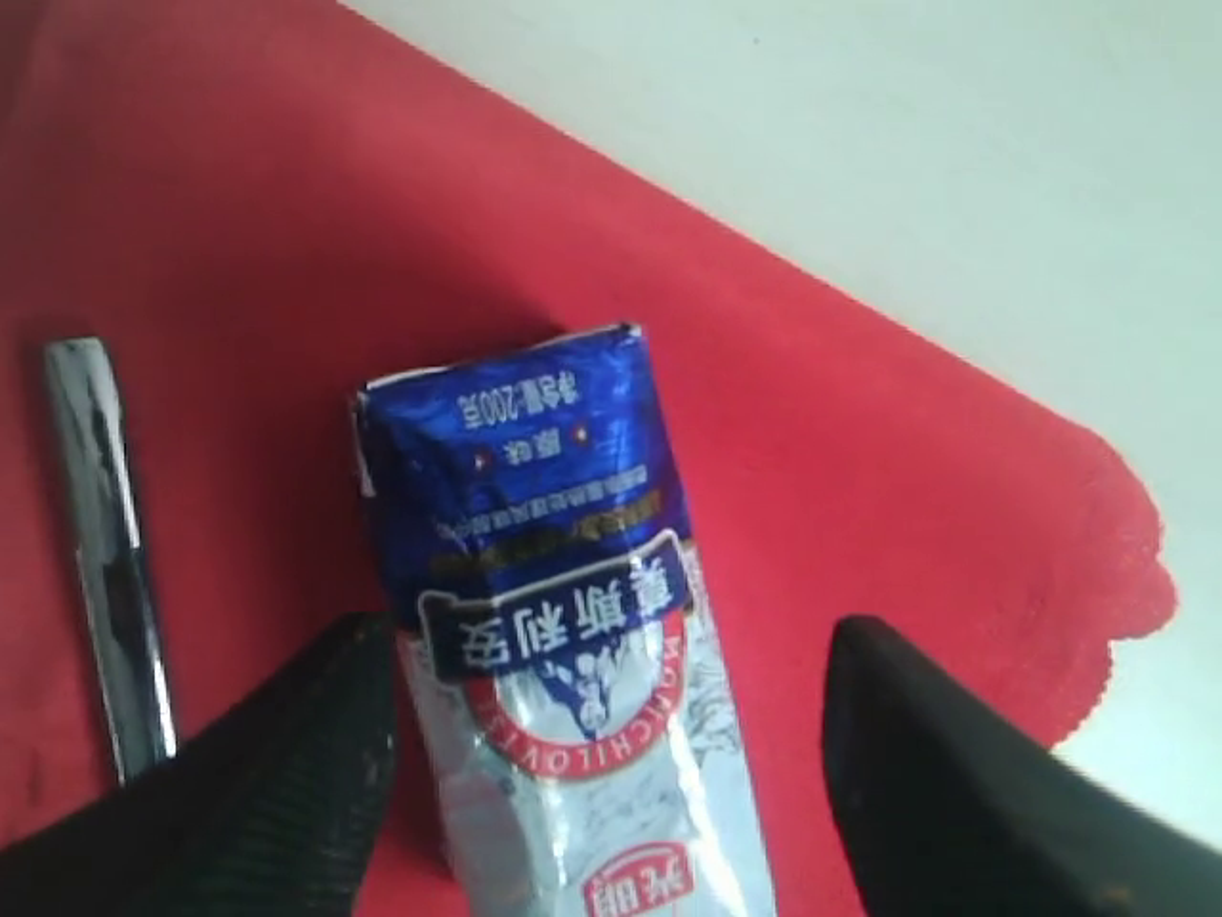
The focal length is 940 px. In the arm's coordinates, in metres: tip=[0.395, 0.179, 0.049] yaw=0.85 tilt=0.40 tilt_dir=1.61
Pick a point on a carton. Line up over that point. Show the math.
Carton: pixel (556, 575)
Going straight down, the gripper lands at: (563, 626)
Gap right in the picture ≈ -0.001 m
Gap up in the picture ≈ 0.007 m
Picture right, in the arm's axes = (cos(yaw), sin(yaw)) = (cos(0.85), sin(0.85)) = (0.660, 0.751)
Picture up, in the arm's axes = (-sin(yaw), cos(yaw)) = (-0.751, 0.660)
Move = gap right * picture right + gap up * picture up = -0.001 * (0.660, 0.751) + 0.007 * (-0.751, 0.660) = (-0.006, 0.004) m
Goal = tip + move = (0.395, 0.179) + (-0.006, 0.004) = (0.389, 0.183) m
Distance to move = sqrt((-0.006)^2 + 0.004^2) = 0.007 m
Already lined up (within 0.02 m)? 0.007 < 0.02, so yes
